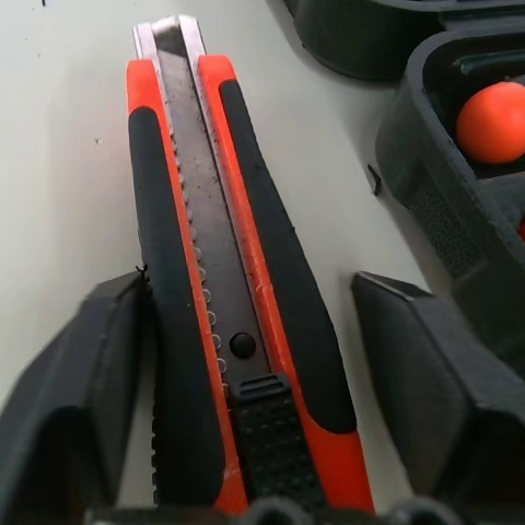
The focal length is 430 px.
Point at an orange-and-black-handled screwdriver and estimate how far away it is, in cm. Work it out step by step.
Pixel: (512, 120)
Opposite edges: (508, 81), (519, 159)
Apparent size = sqrt((519 - 508)^2 + (159 - 81)^2) = 79 px
Real size: about 2.0 cm
Depth = focal length * real size / apparent size = 430 * 2.0 / 79 = 10.9 cm
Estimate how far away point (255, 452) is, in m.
0.076
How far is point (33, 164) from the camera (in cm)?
11.6
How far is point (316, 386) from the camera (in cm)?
8.2
